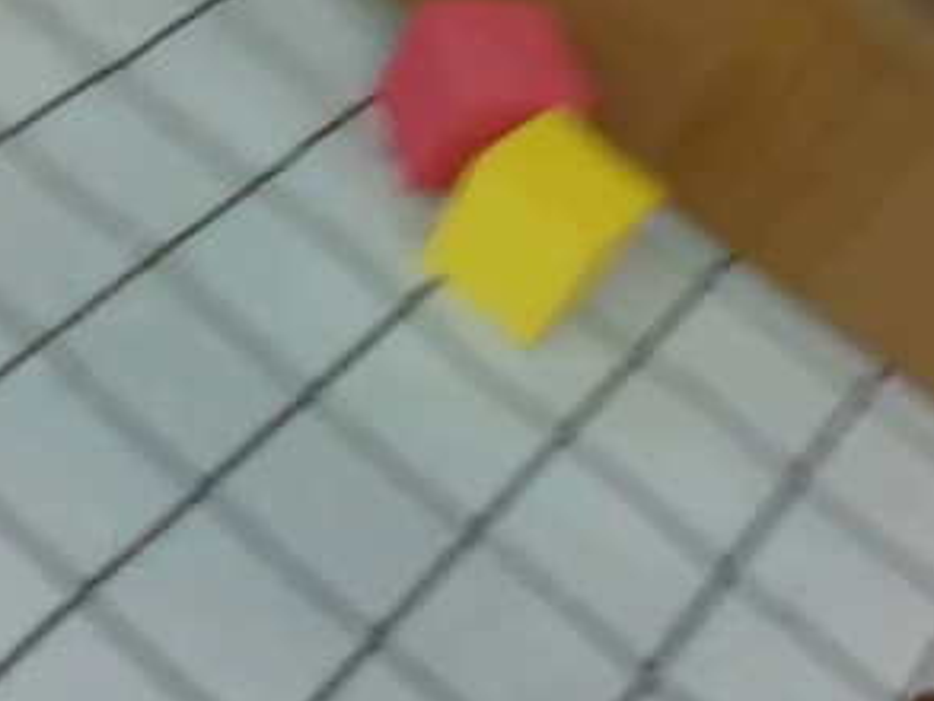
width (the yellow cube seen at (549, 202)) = 4.9 centimetres
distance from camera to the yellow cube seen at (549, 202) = 43.5 centimetres
